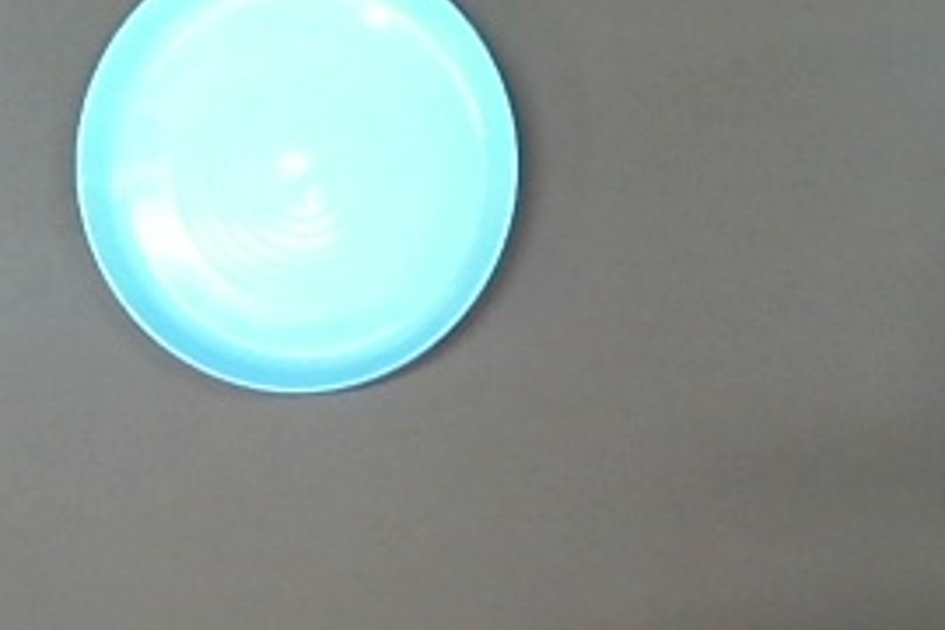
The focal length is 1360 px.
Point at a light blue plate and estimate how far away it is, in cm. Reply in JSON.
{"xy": [299, 159], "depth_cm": 57.6}
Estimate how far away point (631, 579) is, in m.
0.60
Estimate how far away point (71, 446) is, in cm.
60.2
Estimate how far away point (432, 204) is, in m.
0.57
